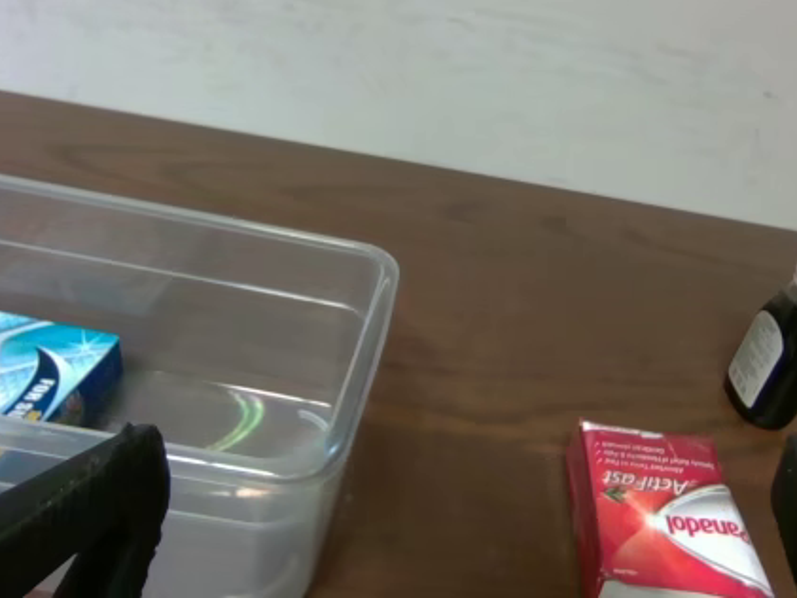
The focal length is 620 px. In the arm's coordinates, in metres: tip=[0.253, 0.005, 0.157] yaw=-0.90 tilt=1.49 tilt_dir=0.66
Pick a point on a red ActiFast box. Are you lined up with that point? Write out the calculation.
Red ActiFast box: pixel (661, 538)
Spot straight below the gripper: below the picture
Gap right in the picture ≈ 0.095 m
Gap up in the picture ≈ 0.094 m
Picture right, in the arm's axes = (cos(yaw), sin(yaw)) = (cos(-0.90), sin(-0.90)) = (0.622, -0.783)
Picture up, in the arm's axes = (-sin(yaw), cos(yaw)) = (0.783, 0.622)
Move = gap right × picture right + gap up × picture up = 0.095 × (0.622, -0.783) + 0.094 × (0.783, 0.622) = (0.133, -0.016) m
Goal = tip + move = (0.253, 0.005) + (0.133, -0.016) = (0.386, -0.011) m
Distance to move = √(0.133² + (-0.016)²) = 0.134 m
Lined up (within 0.02 m)? 0.134 ≥ 0.02, so no
